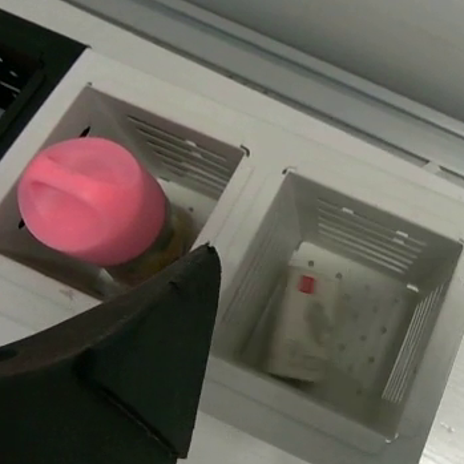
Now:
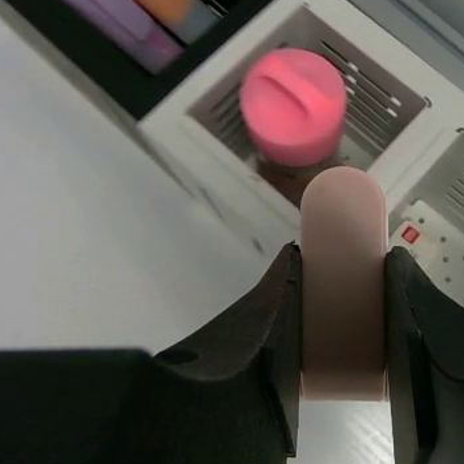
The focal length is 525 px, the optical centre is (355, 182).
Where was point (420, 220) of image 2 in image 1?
[310, 262]
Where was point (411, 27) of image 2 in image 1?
[262, 63]
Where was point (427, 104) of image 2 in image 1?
[245, 153]
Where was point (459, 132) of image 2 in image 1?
[285, 173]
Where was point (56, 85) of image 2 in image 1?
out of view
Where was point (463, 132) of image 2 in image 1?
[290, 171]
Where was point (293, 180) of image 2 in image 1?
[132, 274]
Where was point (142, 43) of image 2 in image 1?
out of view
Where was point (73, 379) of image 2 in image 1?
on the gripper
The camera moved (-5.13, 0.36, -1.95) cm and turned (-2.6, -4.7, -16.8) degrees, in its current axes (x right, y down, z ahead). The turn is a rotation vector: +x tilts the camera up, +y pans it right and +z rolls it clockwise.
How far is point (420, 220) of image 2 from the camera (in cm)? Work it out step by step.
Same point in image 1: (310, 262)
Lens distortion: small
Corrected for the turn = (310, 262) rotated by (2.6, 4.7, 16.8) degrees = (335, 228)
Parallax in x = 335 - 420 = -85 px
Pixels from centre = 335 - 355 = -20 px
Depth = (focal length · move right - pixels from centre · move ahead) / parallax = (525 · (-5.13) - (-20) · (-1.95)) / (-85) = (-2693.25 - 39) / (-85) = -2732.25 / (-85) = 32.1 cm
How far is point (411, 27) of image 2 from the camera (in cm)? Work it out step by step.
Same point in image 1: (262, 63)
Lens distortion: small
Corrected for the turn = (262, 63) rotated by (2.6, 4.7, 16.8) degrees = (346, 23)
Parallax in x = 346 - 411 = -65 px
Pixels from centre = 346 - 355 = -9 px
Depth = (focal length · move right - pixels from centre · move ahead) / parallax = (525 · (-5.13) - (-9) · (-1.95)) / (-65) = (-2693.25 - 17.55) / (-65) = -2710.8 / (-65) = 41.7 cm
